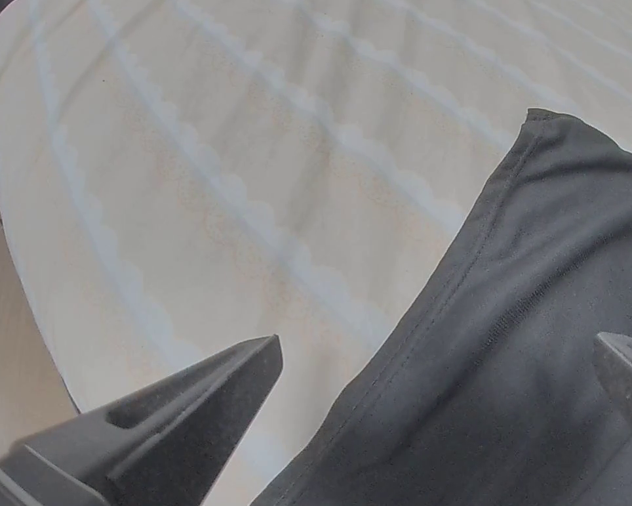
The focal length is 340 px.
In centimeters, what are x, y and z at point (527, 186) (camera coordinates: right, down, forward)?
(12.9, -3.8, 17.9)

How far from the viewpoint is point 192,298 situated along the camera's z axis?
0.185 metres

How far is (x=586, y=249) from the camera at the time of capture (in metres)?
0.156

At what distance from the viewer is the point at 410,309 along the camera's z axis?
0.167 m

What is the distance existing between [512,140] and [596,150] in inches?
2.48

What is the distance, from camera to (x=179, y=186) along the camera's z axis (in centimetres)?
21.1

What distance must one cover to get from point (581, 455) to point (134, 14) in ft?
1.601

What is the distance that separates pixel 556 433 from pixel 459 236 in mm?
114

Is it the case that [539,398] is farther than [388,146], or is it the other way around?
[388,146]

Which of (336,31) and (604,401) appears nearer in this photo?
(604,401)

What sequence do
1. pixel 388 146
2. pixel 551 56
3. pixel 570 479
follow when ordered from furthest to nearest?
pixel 551 56 → pixel 388 146 → pixel 570 479

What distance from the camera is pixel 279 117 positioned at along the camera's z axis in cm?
22.2

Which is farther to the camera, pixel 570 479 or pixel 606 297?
pixel 606 297

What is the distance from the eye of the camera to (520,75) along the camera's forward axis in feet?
0.720

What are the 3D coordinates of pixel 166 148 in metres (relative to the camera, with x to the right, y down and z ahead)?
(-0.102, -0.064, 0.223)

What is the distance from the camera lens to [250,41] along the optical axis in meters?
0.257

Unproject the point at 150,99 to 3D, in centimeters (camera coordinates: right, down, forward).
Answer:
(-13.1, -10.6, 24.2)

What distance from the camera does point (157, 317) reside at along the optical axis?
184 mm

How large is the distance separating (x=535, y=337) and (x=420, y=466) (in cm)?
8.3

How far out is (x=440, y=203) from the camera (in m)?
0.187

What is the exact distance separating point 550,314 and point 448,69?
19.8cm

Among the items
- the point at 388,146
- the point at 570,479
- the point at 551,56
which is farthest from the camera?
the point at 551,56

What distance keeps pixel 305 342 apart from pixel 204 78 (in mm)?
204
